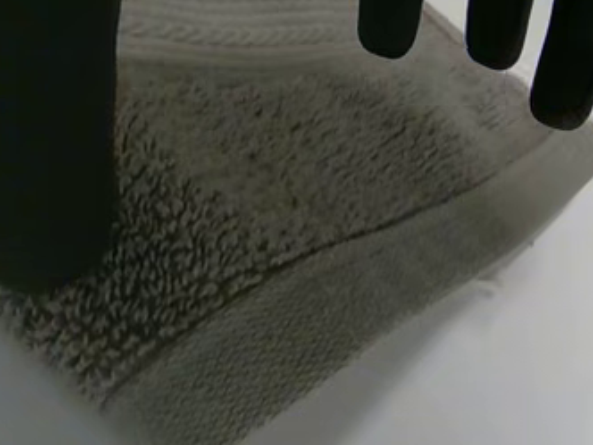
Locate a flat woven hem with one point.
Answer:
[358, 276]

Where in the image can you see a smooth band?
[293,16]

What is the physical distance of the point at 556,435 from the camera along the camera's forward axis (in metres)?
0.193

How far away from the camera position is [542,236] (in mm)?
238

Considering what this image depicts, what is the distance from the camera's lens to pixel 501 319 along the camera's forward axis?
0.673 ft

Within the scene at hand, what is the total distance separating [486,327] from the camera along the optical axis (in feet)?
0.656

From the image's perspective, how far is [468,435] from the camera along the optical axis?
177 millimetres

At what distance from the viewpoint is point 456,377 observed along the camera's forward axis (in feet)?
0.605

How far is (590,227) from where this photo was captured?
0.851 ft
